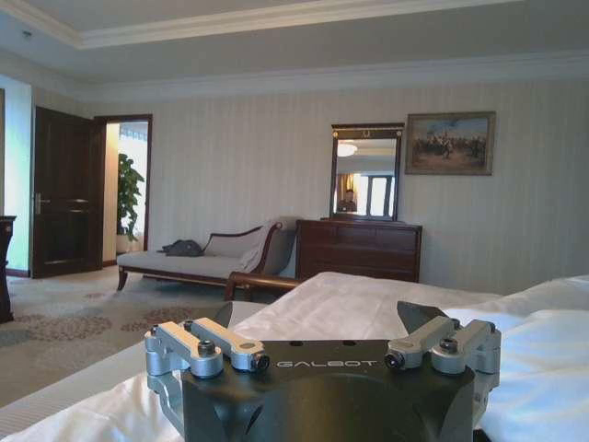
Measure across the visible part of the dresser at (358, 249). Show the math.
Physical span ≈ 109.6 cm
Edge pixels: (297, 248), (419, 251)
Apparent span = √((419 − 297)² + (251 − 248)²) = 122 px
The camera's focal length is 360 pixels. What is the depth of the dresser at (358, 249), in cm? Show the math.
Depth = focal length × physical span ÷ apparent span = 360 × 109.6 ÷ 122 = 323.4 cm
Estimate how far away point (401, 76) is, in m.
3.53
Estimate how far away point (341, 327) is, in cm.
105.0
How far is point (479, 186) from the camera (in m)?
3.35
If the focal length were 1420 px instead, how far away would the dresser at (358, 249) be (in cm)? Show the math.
Depth = focal length × physical span ÷ apparent span = 1420 × 109.6 ÷ 122 = 1275.7 cm
